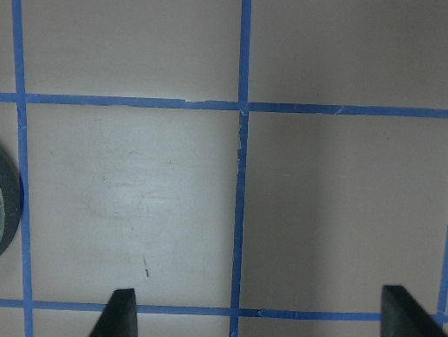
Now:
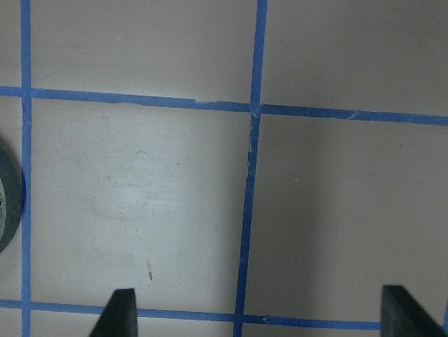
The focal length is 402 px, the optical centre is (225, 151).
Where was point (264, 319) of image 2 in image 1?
[260, 312]
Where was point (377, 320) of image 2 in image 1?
[372, 311]
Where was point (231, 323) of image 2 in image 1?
[228, 317]
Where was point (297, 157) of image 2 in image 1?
[286, 153]
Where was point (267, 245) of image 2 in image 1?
[260, 240]
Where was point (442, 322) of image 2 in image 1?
[436, 312]
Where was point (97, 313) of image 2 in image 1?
[96, 311]
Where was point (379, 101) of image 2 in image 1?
[365, 95]
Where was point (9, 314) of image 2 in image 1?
[12, 313]
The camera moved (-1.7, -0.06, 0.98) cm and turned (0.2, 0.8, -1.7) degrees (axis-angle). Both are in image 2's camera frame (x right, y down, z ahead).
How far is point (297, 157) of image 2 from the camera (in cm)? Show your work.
Same point in image 1: (286, 153)
Lens distortion: small
Without the rotation = (286, 153) rotated by (-0.2, -0.8, 1.7) degrees = (280, 156)
Shift in x = 280 - 297 = -17 px
Pixels from centre = 280 - 225 = 55 px
Depth = (focal length * move right - pixels from centre * move ahead) / shift = (402 * (-1.7) - 55 * 0.98) / (-17) = (-683.4 - 53.9) / (-17) = -737.3 / (-17) = 43.4 cm
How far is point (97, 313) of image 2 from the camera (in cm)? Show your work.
Same point in image 1: (96, 311)
Lens distortion: small
Without the rotation = (96, 311) rotated by (-0.2, -0.8, 1.7) degrees = (85, 309)
Shift in x = 85 - 97 = -12 px
Pixels from centre = 85 - 225 = -140 px
Depth = (focal length * move right - pixels from centre * move ahead) / shift = (402 * (-1.7) - (-140) * 0.98) / (-12) = (-683.4 - (-137.2)) / (-12) = -546.2 / (-12) = 45.5 cm
